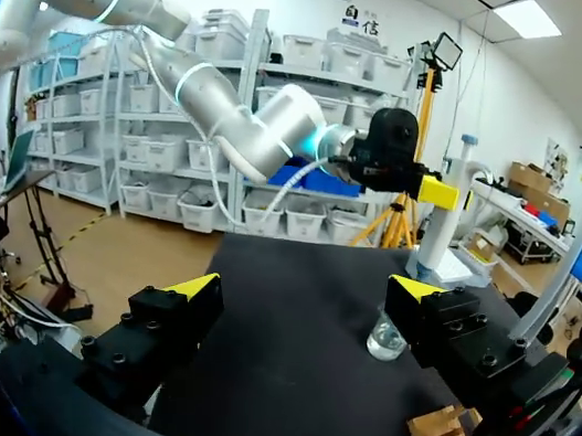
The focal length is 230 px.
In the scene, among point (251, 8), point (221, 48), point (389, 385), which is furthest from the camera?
point (251, 8)

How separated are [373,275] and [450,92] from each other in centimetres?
240.4

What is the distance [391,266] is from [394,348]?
10.53 inches

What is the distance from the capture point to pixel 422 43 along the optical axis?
117.7 cm

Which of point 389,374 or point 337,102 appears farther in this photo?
point 337,102

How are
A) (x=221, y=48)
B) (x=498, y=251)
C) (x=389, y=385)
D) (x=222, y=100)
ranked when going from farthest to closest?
(x=498, y=251), (x=221, y=48), (x=222, y=100), (x=389, y=385)

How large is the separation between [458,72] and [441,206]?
8.697ft

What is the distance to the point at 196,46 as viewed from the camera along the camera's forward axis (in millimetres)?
1263

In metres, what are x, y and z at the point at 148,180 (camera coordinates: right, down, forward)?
(-1.327, -0.314, 1.852)

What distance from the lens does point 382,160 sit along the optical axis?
26.1 centimetres

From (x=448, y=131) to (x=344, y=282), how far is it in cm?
236.8

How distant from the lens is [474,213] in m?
2.162

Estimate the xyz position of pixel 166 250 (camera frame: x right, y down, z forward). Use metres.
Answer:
(-0.950, 0.260, 1.587)

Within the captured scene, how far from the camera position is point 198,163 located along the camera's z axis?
5.457ft

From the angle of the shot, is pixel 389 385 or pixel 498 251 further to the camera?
pixel 498 251

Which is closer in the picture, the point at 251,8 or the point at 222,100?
the point at 222,100

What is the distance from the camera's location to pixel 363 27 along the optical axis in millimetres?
1547

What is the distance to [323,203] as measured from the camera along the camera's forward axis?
6.778 feet

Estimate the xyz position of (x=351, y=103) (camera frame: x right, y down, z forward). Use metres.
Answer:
(0.400, -0.761, 1.380)

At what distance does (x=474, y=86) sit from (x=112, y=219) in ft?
13.290

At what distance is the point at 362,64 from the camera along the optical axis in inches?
52.18

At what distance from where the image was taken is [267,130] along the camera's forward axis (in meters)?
0.346

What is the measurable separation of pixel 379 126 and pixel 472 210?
9.214 ft
